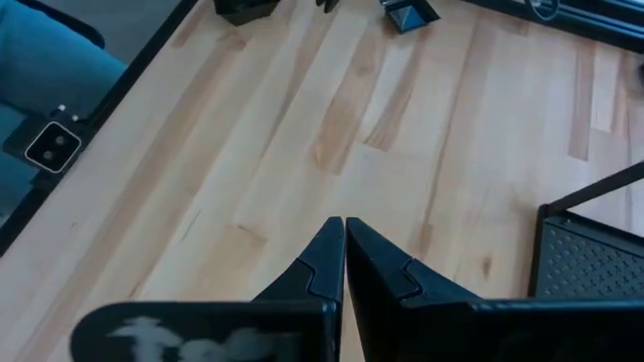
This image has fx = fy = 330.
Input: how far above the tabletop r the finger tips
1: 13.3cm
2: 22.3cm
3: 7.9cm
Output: 2
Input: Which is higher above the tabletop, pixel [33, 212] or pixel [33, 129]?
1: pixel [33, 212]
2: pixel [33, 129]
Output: 2
